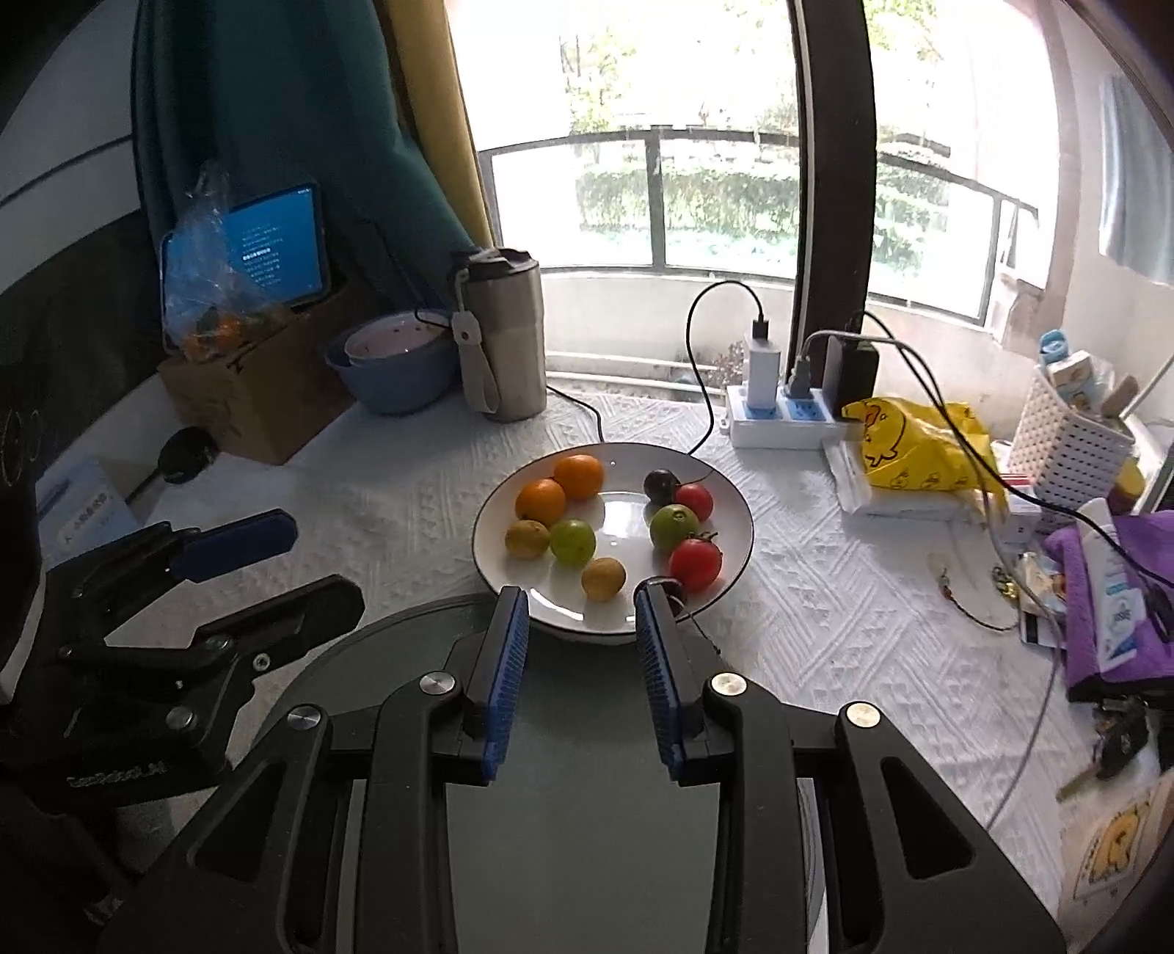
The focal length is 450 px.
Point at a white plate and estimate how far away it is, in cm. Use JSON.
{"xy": [617, 518], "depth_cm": 32.2}
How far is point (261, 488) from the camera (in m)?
0.392
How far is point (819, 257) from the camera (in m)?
0.365
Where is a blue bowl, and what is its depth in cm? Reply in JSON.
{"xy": [405, 382], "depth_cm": 43.8}
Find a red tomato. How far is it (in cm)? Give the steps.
Position in the image: (695, 561)
Edge pixels: (678, 580), (714, 544)
Size in pixels = sqrt((714 - 678)^2 + (580 - 544)^2) = 51 px
Actual size ≈ 2.9 cm
Distance = focal length * actual size / size in pixels = 450 * 2.9 / 51 = 25.6 cm
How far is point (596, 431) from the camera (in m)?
0.426
